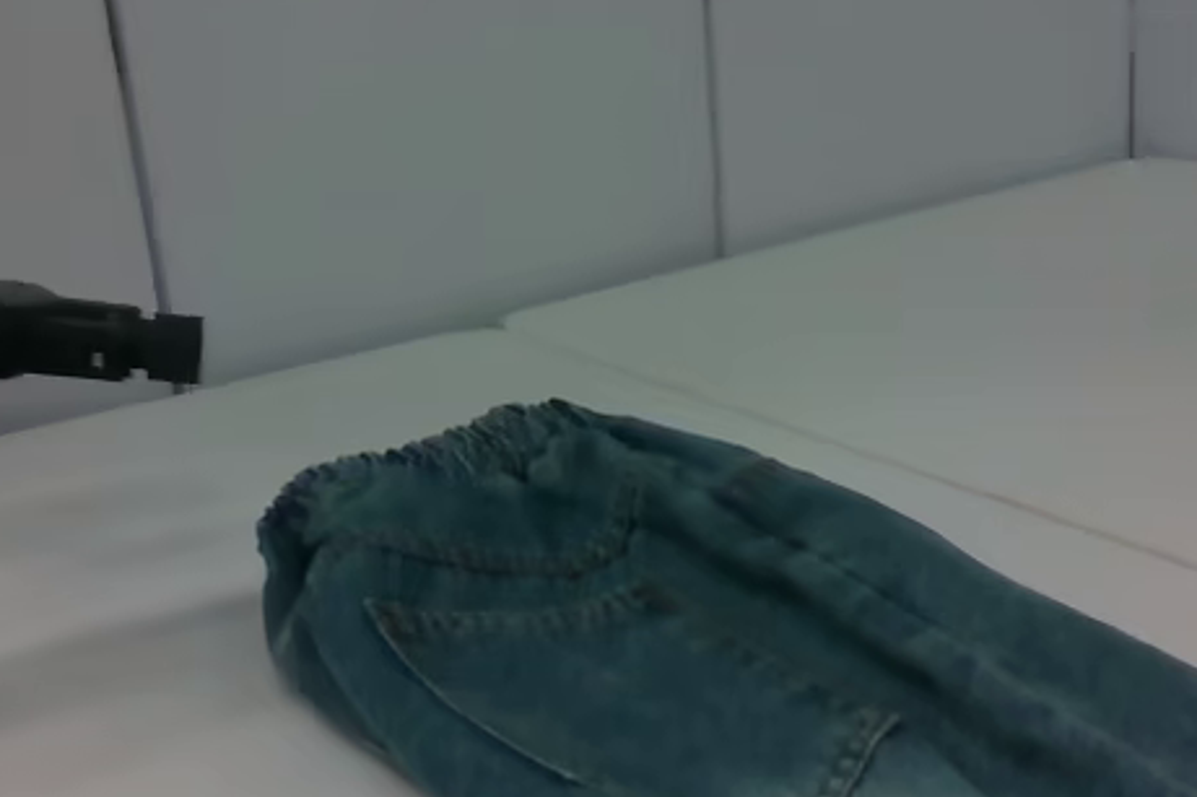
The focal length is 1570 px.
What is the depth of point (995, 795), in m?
0.409
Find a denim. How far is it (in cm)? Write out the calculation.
Pixel: (730, 707)
Edges: (281, 672), (1195, 672)
Apparent size = 1195 - 281 = 914 px
Actual size ≈ 27.9 cm
Distance from the camera = focal length × actual size / apparent size = 1570 × 27.9 / 914 = 47.9 cm
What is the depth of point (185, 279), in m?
0.895
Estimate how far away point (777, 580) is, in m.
0.514
